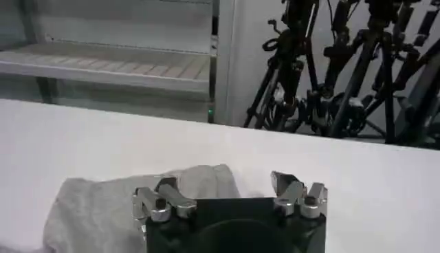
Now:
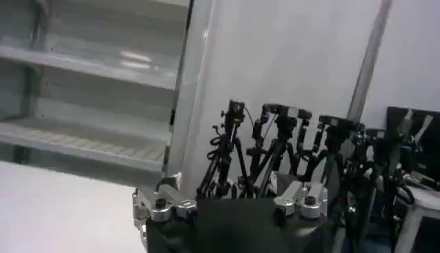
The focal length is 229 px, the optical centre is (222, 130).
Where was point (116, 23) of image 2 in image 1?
out of view
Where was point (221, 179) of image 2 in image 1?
[288, 93]
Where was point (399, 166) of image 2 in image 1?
out of view
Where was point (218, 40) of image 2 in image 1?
out of view
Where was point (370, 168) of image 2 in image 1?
out of view
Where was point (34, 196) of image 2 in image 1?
[15, 149]
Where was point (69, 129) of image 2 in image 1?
[85, 51]
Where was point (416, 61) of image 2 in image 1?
out of view
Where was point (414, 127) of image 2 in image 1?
out of view
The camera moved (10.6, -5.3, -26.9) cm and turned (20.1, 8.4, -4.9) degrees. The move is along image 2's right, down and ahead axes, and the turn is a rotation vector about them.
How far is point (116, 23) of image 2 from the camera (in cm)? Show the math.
In image 1: out of view, so can't triangulate
Depth ≈ 129.5 cm
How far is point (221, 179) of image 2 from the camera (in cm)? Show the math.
In image 1: (288, 93)
Lens distortion: small
Without the rotation = (288, 93) rotated by (-20.1, -8.4, 4.9) degrees = (252, 178)
Parallax in x = 252 − 221 = 31 px
Pixels from centre = 252 − 222 = 30 px
Depth = (focal length × move right − pixels from centre × move ahead) ÷ parallax = (229 × 10.6 − 30 × (-26.9)) ÷ 31 = (2427.4 − (-807)) ÷ 31 = 3234.4 ÷ 31 = 104.3 cm
